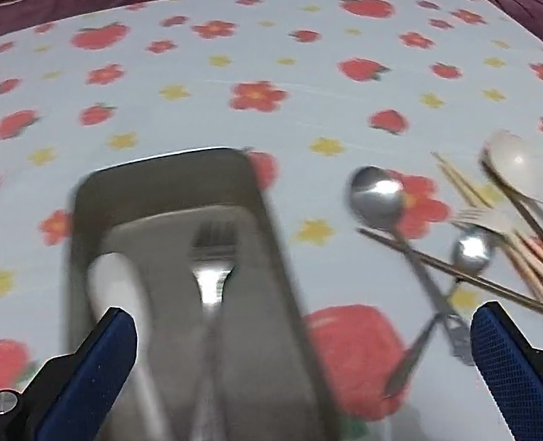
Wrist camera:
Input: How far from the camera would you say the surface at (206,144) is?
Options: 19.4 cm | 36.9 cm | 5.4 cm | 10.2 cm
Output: 36.9 cm
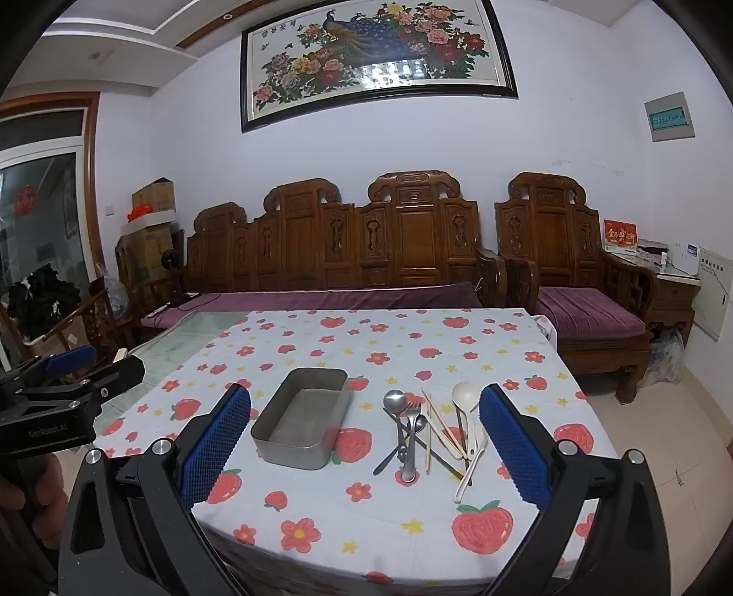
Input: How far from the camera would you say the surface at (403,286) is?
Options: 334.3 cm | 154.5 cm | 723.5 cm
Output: 154.5 cm
